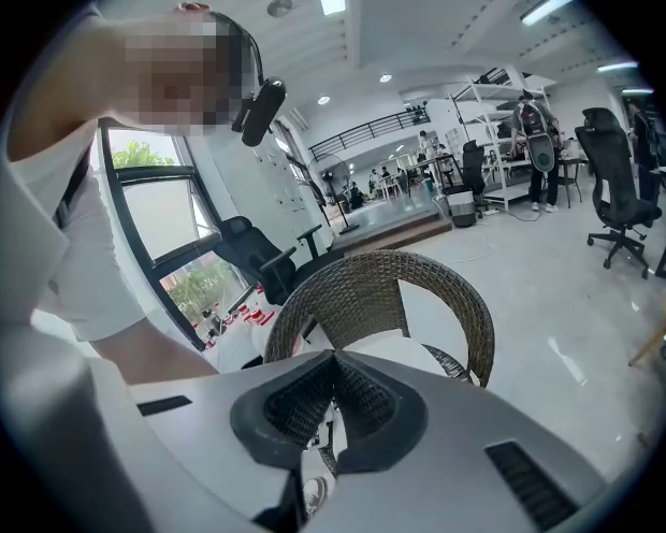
Taking 200 millimetres as the threshold, is the surface at (393, 259) beyond it from the camera? (yes/no) -> yes
is there a chair here
(yes/no) -> yes
